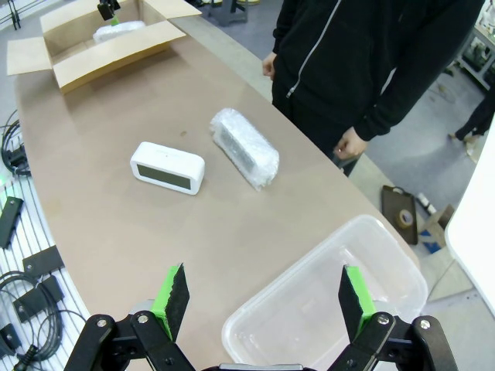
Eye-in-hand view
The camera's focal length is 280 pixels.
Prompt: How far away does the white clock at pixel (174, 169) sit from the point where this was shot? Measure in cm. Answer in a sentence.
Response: Seen from the camera, the white clock at pixel (174, 169) lies at a depth of 48.8cm.

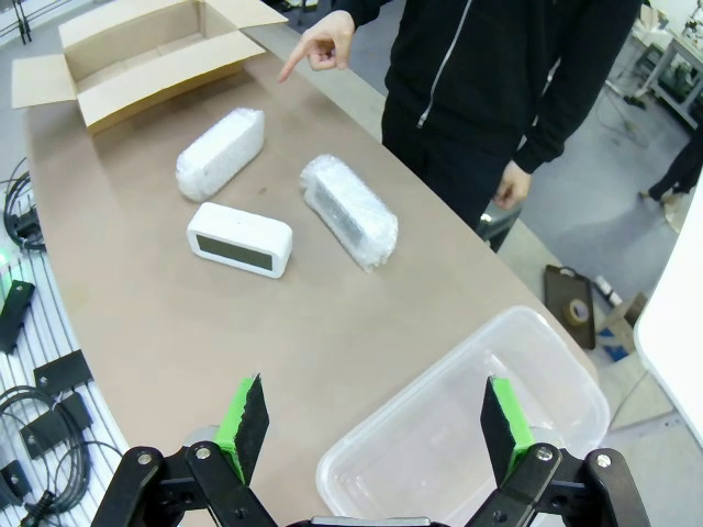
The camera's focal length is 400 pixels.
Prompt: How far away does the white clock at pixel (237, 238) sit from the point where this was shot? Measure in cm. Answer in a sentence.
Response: Seen from the camera, the white clock at pixel (237, 238) lies at a depth of 48.8cm.

